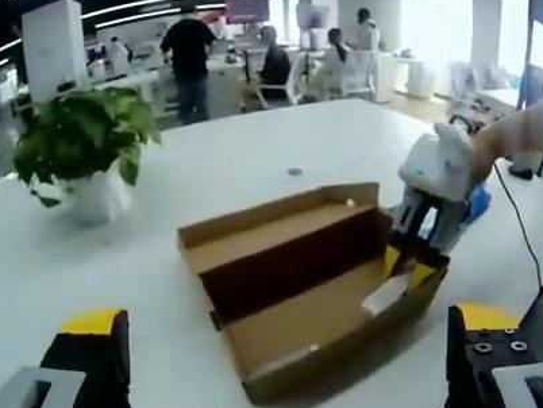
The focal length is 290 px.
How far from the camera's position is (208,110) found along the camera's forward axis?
301.1 centimetres

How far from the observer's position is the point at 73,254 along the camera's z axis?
486mm

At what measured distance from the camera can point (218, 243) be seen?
0.47 m

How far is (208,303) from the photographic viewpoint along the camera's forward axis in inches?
11.71

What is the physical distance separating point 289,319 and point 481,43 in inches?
212.65

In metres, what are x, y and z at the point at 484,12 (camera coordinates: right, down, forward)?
(3.576, -3.193, 2.979)

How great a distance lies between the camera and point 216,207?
0.61 m

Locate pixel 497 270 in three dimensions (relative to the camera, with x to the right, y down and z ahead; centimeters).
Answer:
(39.8, 12.8, 38.1)

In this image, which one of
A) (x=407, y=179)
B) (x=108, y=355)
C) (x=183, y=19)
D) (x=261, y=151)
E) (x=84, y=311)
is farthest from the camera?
(x=183, y=19)

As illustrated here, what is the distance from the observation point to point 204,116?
2.89 m

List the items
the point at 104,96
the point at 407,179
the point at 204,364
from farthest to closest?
1. the point at 104,96
2. the point at 204,364
3. the point at 407,179

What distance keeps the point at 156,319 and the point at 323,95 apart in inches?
129.43

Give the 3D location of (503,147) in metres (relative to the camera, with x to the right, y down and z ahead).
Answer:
(0.302, -0.068, 0.278)

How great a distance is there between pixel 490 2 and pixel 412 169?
5401 millimetres

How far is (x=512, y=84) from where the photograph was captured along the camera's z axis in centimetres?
271.9

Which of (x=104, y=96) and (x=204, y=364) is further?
(x=104, y=96)

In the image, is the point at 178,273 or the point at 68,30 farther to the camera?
the point at 68,30

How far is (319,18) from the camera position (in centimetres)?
332.9

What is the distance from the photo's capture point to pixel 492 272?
0.38m

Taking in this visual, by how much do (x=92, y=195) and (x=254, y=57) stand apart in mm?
3395

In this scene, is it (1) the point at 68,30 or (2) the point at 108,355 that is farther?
(1) the point at 68,30

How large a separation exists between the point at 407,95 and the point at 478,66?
191.6 centimetres

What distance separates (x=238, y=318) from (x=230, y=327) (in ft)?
0.06
